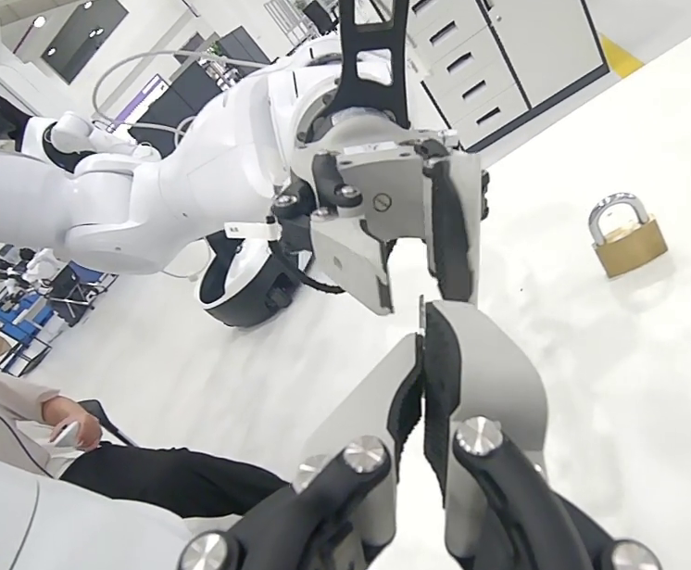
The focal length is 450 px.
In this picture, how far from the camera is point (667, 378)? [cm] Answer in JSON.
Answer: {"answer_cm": 22.8}
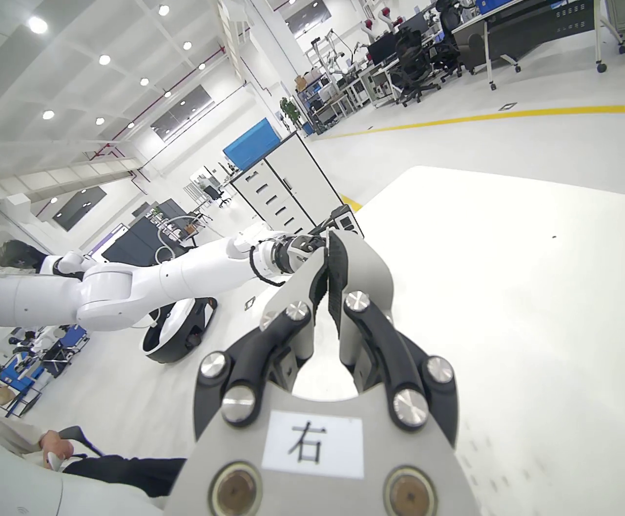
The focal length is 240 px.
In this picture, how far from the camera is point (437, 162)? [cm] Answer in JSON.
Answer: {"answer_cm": 209.5}
